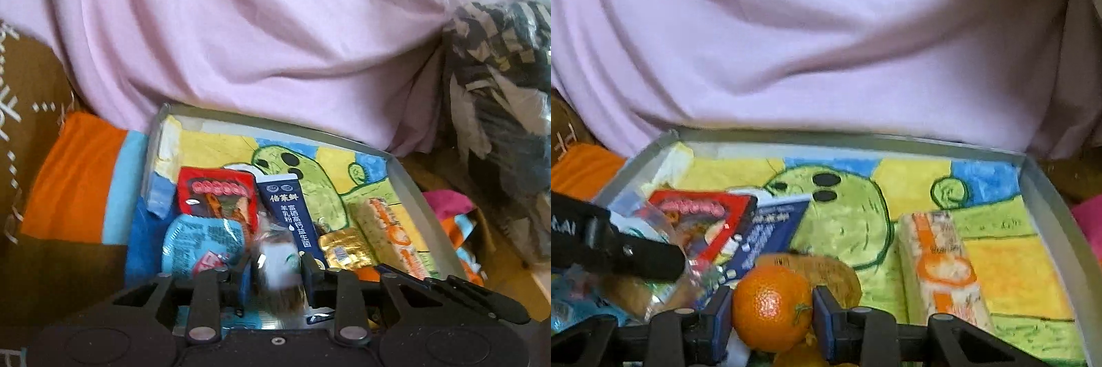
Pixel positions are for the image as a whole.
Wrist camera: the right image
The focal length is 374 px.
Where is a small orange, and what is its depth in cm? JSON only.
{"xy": [772, 313], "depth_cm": 12.3}
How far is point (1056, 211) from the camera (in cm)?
22.2
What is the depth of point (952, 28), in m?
0.311
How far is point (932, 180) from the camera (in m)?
0.301
